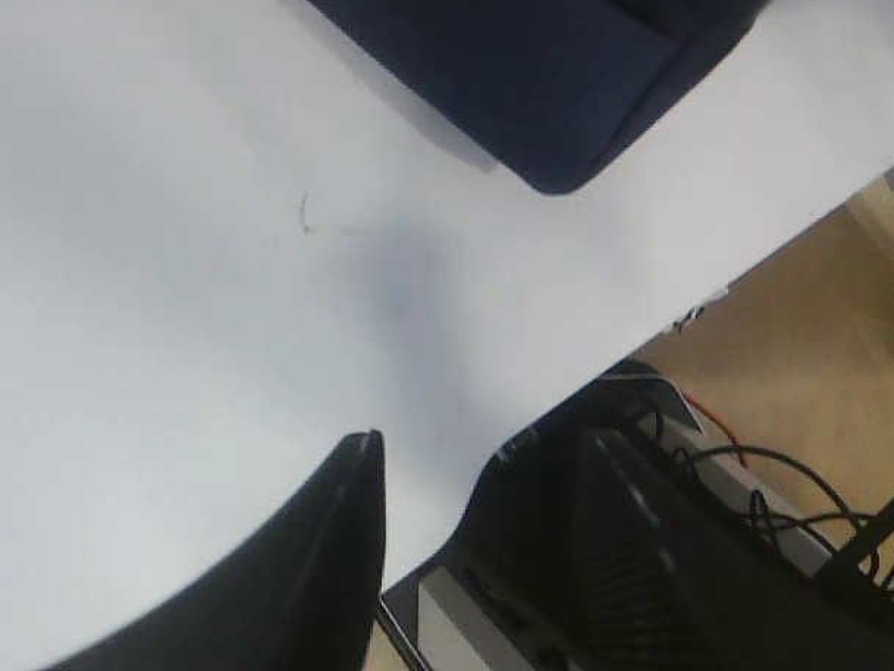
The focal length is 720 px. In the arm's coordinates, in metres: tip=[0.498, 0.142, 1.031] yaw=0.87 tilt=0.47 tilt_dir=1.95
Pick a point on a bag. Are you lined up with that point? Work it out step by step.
Bag: pixel (545, 55)
Going straight down, the gripper lands at: (357, 383)
Offset right in the image ≈ 0.052 m
Offset up in the image ≈ 0.126 m
Image right, in the arm's axes = (cos(yaw), sin(yaw)) = (cos(0.87), sin(0.87)) = (0.645, 0.764)
Image up, in the arm's axes = (-sin(yaw), cos(yaw)) = (-0.764, 0.645)
Move = offset right · image right + offset up · image up = 0.052 · (0.645, 0.764) + 0.126 · (-0.764, 0.645) = (-0.063, 0.121) m
Target = tip + move = (0.498, 0.142) + (-0.063, 0.121) = (0.435, 0.263) m
Distance to move = √((-0.063)² + 0.121²) = 0.136 m
Lined up (within 0.02 m)? 0.136 ≥ 0.02, so no
